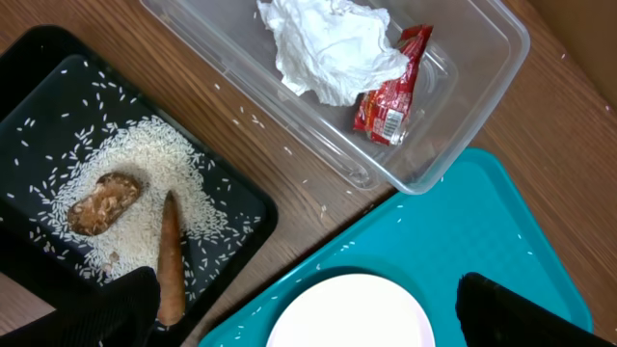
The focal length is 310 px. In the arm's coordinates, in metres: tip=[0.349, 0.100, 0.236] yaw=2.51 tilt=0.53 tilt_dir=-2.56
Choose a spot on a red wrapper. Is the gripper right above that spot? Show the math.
Red wrapper: pixel (382, 114)
Where the gripper would land: (262, 214)
Offset right in the image ≈ 0.123 m
Offset up in the image ≈ 0.108 m
Image right, in the arm's axes = (cos(yaw), sin(yaw)) = (cos(2.51), sin(2.51)) = (-0.807, 0.590)
Image up, in the arm's axes = (-sin(yaw), cos(yaw)) = (-0.590, -0.807)
Move = offset right × image right + offset up × image up = 0.123 × (-0.807, 0.590) + 0.108 × (-0.590, -0.807) = (-0.163, -0.015) m
New position = tip + move = (0.349, 0.100) + (-0.163, -0.015) = (0.186, 0.085) m
Distance to move = √((-0.163)² + (-0.015)²) = 0.164 m
Lined up (within 0.02 m)? 0.164 ≥ 0.02, so no
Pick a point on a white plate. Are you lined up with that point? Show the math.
White plate: pixel (357, 311)
Where the gripper would land: (262, 214)
Offset right in the image ≈ 0.102 m
Offset up in the image ≈ -0.106 m
Image right, in the arm's axes = (cos(yaw), sin(yaw)) = (cos(2.51), sin(2.51)) = (-0.807, 0.590)
Image up, in the arm's axes = (-sin(yaw), cos(yaw)) = (-0.590, -0.807)
Move = offset right × image right + offset up × image up = 0.102 × (-0.807, 0.590) + (-0.106) × (-0.590, -0.807) = (-0.020, 0.146) m
New position = tip + move = (0.349, 0.100) + (-0.020, 0.146) = (0.329, 0.246) m
Distance to move = √((-0.020)² + 0.146²) = 0.147 m
Lined up (within 0.02 m)? 0.147 ≥ 0.02, so no
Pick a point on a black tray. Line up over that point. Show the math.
Black tray: pixel (41, 94)
Where the gripper would land: (262, 214)
Offset right in the image ≈ -0.208 m
Offset up in the image ≈ 0.114 m
Image right, in the arm's axes = (cos(yaw), sin(yaw)) = (cos(2.51), sin(2.51)) = (-0.807, 0.590)
Image up, in the arm's axes = (-sin(yaw), cos(yaw)) = (-0.590, -0.807)
Move = offset right × image right + offset up × image up = -0.208 × (-0.807, 0.590) + 0.114 × (-0.590, -0.807) = (0.101, -0.215) m
New position = tip + move = (0.349, 0.100) + (0.101, -0.215) = (0.450, -0.115) m
Distance to move = √(0.101² + (-0.215)²) = 0.238 m
Lined up already (within 0.02 m)? 0.238 ≥ 0.02, so no
